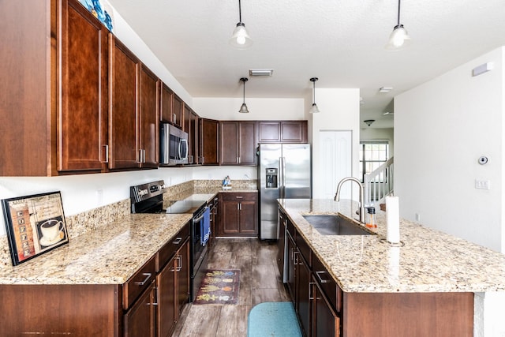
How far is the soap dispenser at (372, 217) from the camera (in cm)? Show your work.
Edges: (371, 206), (371, 228)
Actual size ≈ 16.2 cm
Size in the image = 228 - 206 = 22 px
Focal length ≈ 250 px
Depth = focal length · actual size / size in the image = 250 · 16.2 / 22 = 184.1 cm
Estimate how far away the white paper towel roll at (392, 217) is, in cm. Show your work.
Edges: (392, 196), (393, 244)
Actual size ≈ 28.4 cm
Size in the image = √((393 - 392)² + (244 - 196)²) = 48 px
Depth = focal length · actual size / size in the image = 250 · 28.4 / 48 = 147.9 cm
